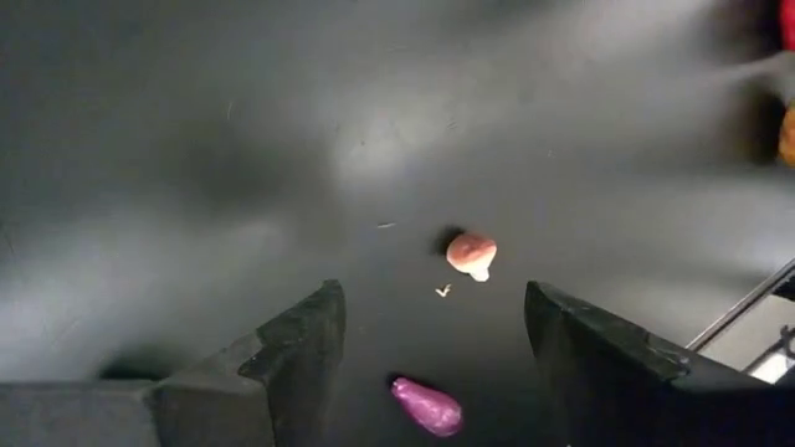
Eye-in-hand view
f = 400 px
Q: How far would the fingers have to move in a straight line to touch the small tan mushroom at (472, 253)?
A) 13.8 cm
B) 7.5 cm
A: A
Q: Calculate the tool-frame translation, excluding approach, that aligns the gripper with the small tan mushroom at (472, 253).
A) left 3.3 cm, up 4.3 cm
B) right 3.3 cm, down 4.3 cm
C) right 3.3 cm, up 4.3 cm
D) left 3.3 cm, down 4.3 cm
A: B
